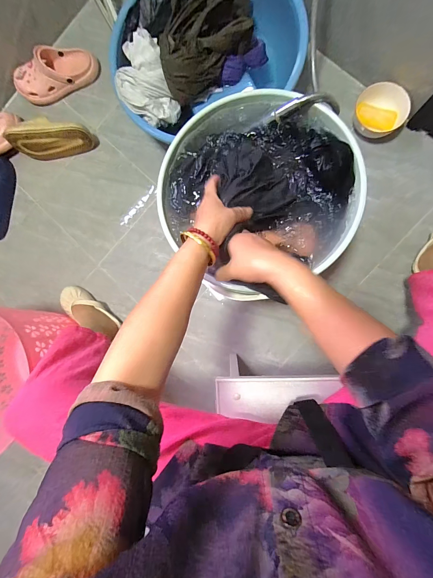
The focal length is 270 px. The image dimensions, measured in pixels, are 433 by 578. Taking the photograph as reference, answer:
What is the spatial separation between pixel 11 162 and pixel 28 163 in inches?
2.37

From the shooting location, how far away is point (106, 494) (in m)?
0.194

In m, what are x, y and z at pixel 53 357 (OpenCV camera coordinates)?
(-0.305, 0.128, 0.512)

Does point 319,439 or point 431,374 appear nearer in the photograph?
point 431,374

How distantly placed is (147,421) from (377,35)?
93.0cm

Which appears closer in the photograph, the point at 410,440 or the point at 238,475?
the point at 410,440

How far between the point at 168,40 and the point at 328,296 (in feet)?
2.208

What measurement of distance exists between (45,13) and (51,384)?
1.159 meters

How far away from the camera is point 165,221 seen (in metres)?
0.486

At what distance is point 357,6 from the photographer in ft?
2.066

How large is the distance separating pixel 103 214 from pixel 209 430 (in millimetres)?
727

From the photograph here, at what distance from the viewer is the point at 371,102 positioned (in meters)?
0.721

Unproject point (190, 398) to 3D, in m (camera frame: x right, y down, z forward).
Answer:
(-0.075, 0.320, 0.798)

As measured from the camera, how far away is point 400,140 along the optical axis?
0.744m

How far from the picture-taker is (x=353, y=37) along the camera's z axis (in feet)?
2.246

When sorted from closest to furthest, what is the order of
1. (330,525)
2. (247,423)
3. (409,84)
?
(330,525)
(247,423)
(409,84)

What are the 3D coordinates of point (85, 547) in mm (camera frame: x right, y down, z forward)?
(-79, 157, 166)

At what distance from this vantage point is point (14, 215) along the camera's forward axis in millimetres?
935

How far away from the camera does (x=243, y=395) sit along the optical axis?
535 mm

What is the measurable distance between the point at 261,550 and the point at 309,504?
0.161 ft

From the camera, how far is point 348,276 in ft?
2.442

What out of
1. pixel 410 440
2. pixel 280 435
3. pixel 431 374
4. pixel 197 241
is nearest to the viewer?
pixel 410 440

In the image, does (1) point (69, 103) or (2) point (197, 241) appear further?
(1) point (69, 103)
